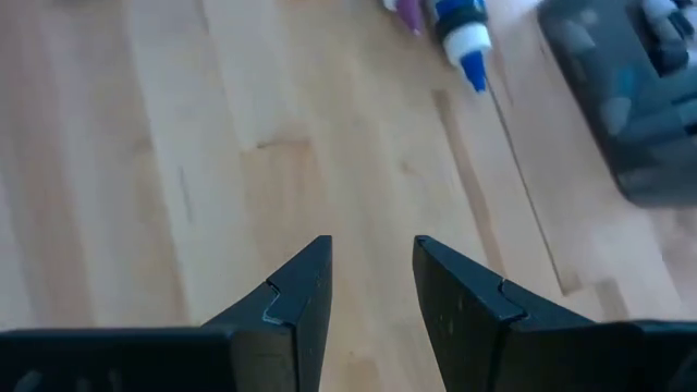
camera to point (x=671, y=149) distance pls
Roughly 0.218 m.
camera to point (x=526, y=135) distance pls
Roughly 0.250 m.
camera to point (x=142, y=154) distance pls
Roughly 0.202 m.
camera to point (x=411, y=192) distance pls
Roughly 0.227 m.
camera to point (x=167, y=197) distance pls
Roughly 0.200 m.
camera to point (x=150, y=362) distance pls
Roughly 0.035 m.
